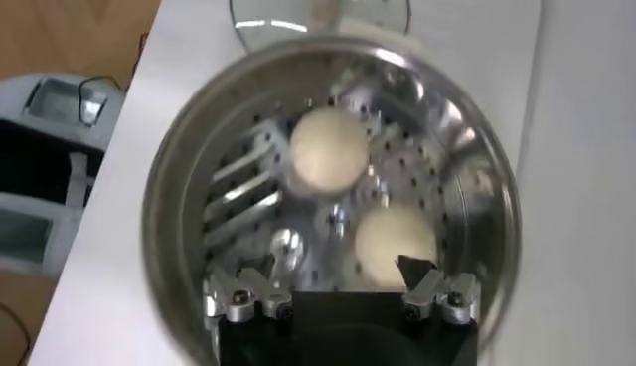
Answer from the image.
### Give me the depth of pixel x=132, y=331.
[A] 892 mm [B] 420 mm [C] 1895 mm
B

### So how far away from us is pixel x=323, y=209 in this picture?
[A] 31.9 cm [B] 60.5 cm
A

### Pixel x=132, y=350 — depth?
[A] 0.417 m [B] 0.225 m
A

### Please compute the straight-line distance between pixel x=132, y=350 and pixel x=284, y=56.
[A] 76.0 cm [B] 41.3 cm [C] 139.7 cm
B

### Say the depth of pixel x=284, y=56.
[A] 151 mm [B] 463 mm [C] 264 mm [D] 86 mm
C

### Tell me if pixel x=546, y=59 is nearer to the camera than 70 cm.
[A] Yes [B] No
A

